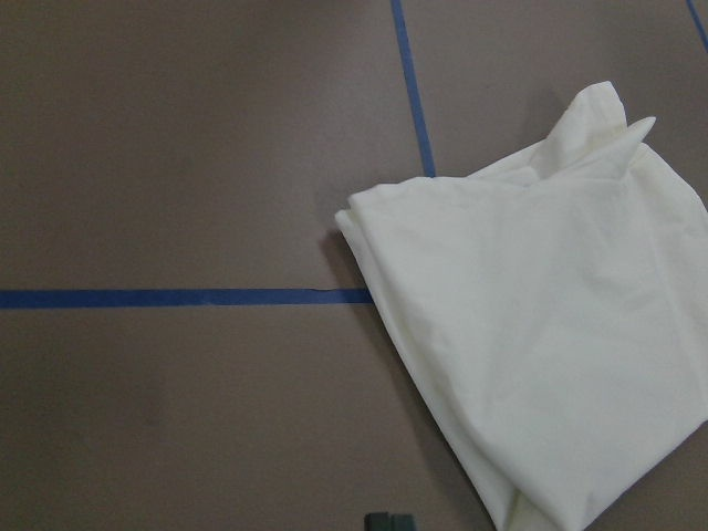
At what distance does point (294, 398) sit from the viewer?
294 millimetres

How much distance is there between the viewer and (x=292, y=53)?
0.388 meters

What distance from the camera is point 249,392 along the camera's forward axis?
0.288m

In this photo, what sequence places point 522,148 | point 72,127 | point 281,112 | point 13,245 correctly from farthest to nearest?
point 522,148 > point 281,112 > point 72,127 > point 13,245

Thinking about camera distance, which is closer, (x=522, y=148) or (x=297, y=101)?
(x=297, y=101)

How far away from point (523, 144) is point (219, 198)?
260 mm

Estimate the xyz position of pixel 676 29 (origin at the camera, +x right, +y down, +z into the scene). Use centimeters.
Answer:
(37.0, -27.5, 58.7)

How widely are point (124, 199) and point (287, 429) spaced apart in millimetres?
165

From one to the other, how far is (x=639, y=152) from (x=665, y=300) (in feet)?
0.442

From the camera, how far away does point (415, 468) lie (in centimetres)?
30.4

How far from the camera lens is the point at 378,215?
0.331 m

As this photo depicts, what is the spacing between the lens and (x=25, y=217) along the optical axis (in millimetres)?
284

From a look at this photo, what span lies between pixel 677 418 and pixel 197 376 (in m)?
0.339

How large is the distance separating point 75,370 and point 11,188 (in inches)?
4.36

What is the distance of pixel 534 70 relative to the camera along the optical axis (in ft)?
1.561

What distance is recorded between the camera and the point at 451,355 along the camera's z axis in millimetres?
321

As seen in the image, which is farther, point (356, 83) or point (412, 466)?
point (356, 83)

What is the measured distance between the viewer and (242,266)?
31.4 cm

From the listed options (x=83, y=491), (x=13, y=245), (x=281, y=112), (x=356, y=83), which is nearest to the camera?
(x=83, y=491)

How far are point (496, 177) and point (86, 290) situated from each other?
0.289 m

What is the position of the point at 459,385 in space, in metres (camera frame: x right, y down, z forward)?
(0.065, 0.073, 0.319)

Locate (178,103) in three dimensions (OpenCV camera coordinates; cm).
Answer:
(-11.7, -11.0, 34.2)

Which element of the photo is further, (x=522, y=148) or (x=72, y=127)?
(x=522, y=148)
